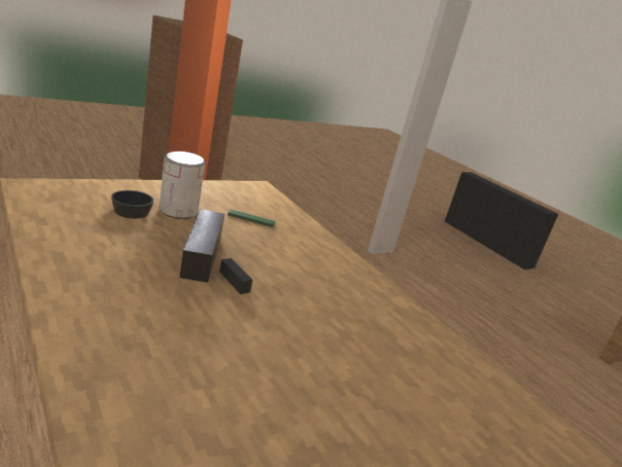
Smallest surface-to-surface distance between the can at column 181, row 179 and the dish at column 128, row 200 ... 0.5 inches
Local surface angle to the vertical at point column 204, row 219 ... 90 degrees
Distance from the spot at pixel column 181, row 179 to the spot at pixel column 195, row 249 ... 8.4 inches
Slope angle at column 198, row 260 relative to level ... 90 degrees
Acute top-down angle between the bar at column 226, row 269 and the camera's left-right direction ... 54 degrees
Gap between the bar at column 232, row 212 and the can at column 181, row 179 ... 2.3 inches
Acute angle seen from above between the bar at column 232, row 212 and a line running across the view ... 10 degrees
